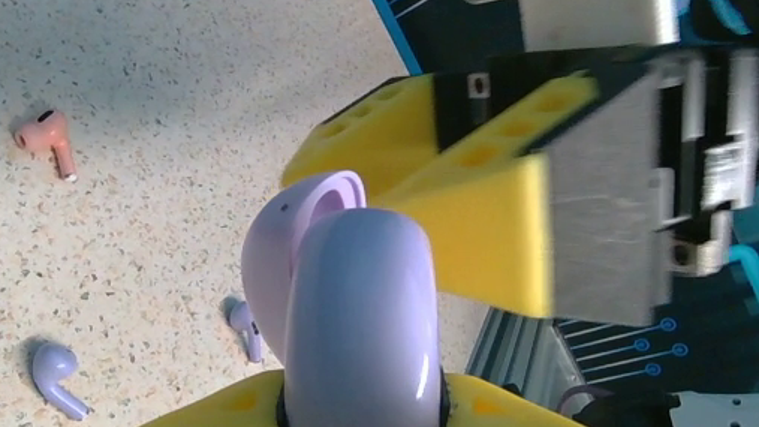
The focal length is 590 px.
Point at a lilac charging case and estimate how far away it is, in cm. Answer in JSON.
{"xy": [358, 346], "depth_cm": 6.9}
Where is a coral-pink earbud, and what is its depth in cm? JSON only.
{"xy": [48, 141], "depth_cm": 25.3}
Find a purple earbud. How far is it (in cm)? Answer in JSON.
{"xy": [56, 376], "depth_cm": 22.0}
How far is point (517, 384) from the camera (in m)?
0.588
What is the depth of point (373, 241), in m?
0.076
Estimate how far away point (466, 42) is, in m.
0.690
